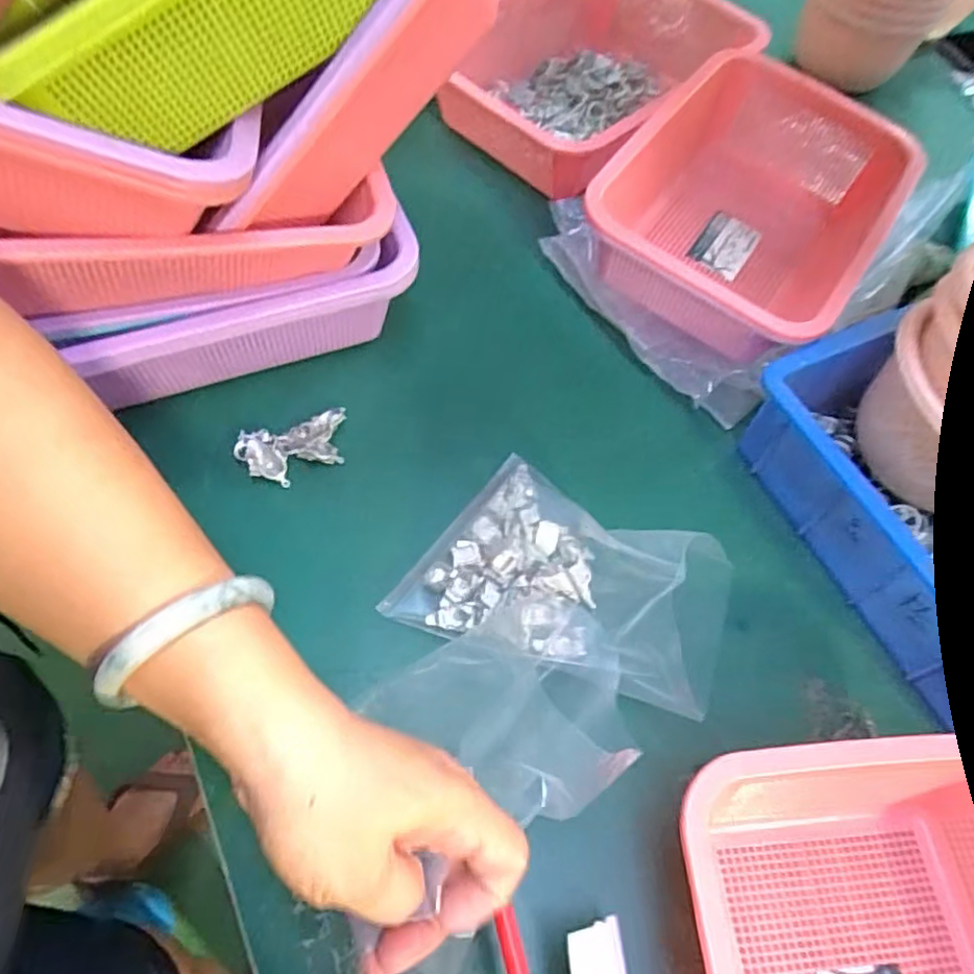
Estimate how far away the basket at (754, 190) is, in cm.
56.2
